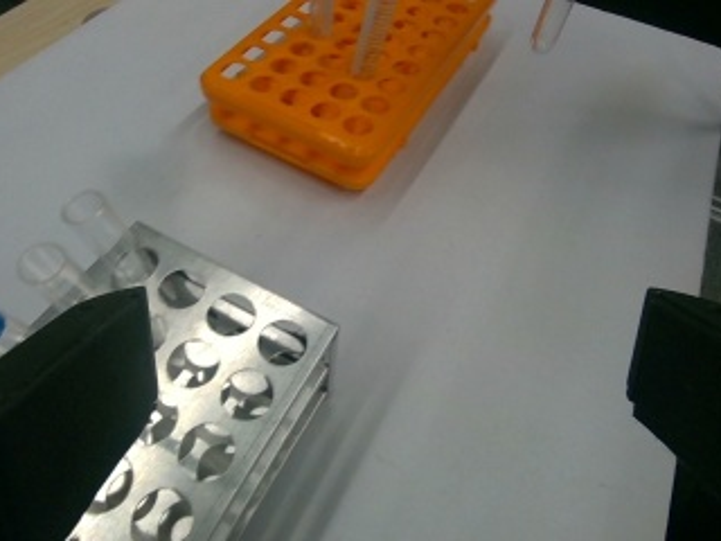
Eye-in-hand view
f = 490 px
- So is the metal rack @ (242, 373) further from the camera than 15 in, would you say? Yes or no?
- No
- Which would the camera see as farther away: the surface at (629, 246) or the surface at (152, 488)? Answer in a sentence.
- Between the surface at (629, 246) and the surface at (152, 488), the one lying at greater depth is the surface at (629, 246).
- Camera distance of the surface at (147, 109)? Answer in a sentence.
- The camera is separated from the surface at (147, 109) by 13.7 in.
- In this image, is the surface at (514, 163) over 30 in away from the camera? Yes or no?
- No
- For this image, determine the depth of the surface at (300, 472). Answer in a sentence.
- The distance between the camera and the surface at (300, 472) comes out to 9.0 in.
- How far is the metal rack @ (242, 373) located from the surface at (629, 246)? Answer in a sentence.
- The surface at (629, 246) lies at a distance from the metal rack @ (242, 373) of about 10.6 in.
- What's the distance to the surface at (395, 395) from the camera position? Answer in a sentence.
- The range from the camera to the surface at (395, 395) is 10.0 in.
